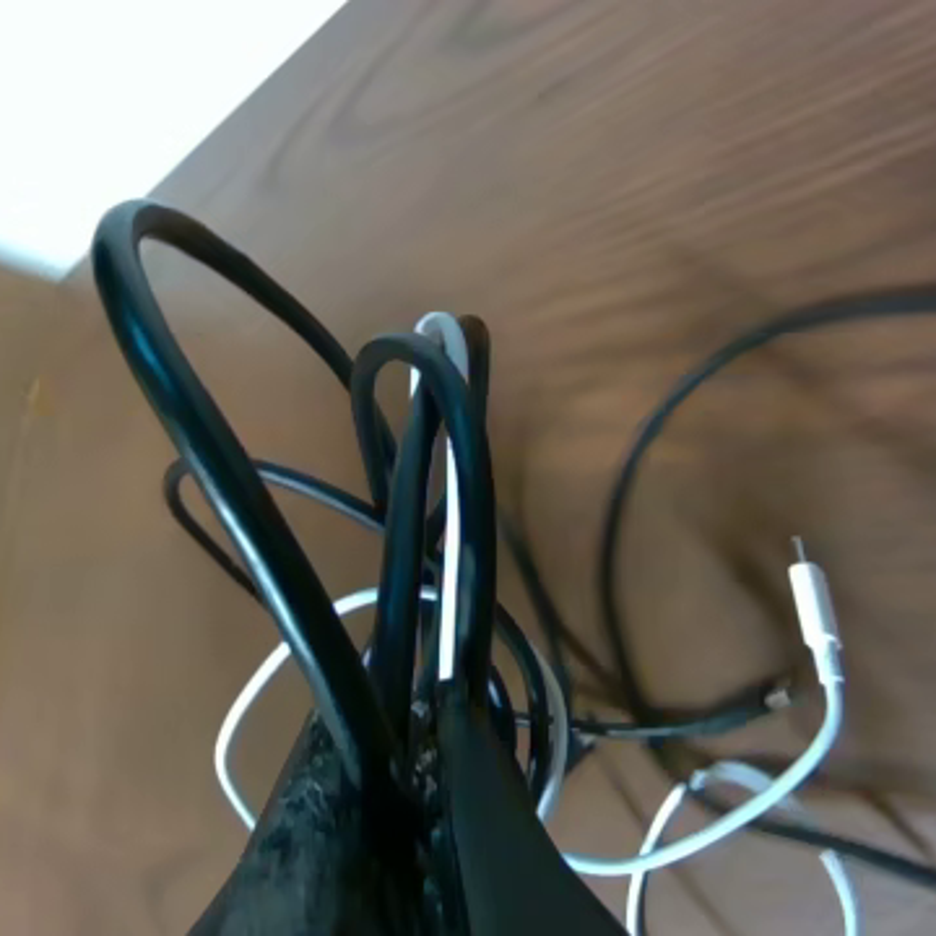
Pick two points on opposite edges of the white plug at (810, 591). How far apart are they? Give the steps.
True size ≈ 3.9 cm
Edges: (799, 538), (831, 683)
Size in the image = √((831 − 799)² + (683 − 538)²) = 148 px
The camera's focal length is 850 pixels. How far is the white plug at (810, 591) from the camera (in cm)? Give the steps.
Distance from the camera = focal length × true size / size in the image = 850 × 3.9 / 148 = 22.4 cm
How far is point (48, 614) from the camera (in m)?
0.767
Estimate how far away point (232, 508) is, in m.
0.081
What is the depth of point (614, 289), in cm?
31.0
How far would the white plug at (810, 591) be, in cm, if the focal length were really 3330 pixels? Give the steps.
Distance from the camera = focal length × true size / size in the image = 3330 × 3.9 / 148 = 87.8 cm
